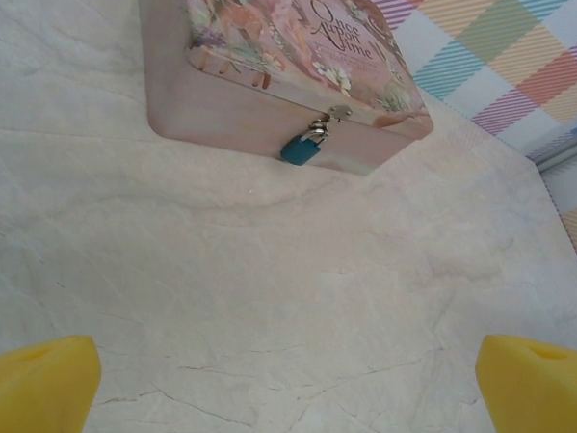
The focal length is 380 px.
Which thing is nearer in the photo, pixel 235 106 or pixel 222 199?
pixel 235 106

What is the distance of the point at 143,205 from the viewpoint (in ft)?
0.799

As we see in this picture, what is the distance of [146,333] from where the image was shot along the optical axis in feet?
0.692

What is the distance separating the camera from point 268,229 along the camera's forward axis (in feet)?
0.973

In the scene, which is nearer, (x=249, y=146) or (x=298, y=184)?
(x=249, y=146)

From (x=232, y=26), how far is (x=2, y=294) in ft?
0.653

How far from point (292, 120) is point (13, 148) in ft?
0.594

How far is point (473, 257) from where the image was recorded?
46.5 cm

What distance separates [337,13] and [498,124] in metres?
0.542

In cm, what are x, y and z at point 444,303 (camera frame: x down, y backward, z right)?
(8.9, -38.9, 16.0)

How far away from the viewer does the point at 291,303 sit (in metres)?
0.278

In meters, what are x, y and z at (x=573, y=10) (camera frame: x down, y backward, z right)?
(-0.300, -0.548, 0.415)

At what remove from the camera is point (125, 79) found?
28.1 cm

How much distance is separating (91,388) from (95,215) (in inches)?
6.09

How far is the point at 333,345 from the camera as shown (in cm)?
28.3

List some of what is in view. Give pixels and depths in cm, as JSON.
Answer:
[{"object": "teal padlock", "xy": [301, 149], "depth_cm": 31.2}]

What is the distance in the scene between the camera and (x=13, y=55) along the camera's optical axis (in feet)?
0.779
